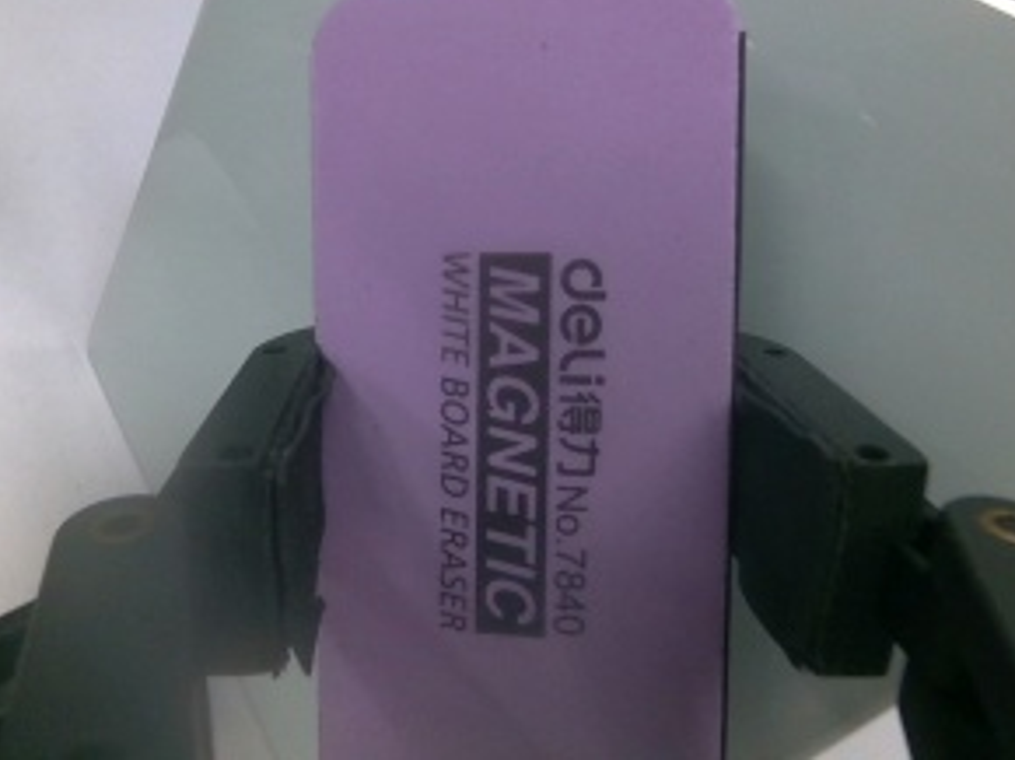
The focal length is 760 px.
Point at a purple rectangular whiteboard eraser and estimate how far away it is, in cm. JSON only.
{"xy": [526, 96], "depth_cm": 8.4}
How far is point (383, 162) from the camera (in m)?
0.09
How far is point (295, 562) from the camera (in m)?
0.08
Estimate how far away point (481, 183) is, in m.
0.09
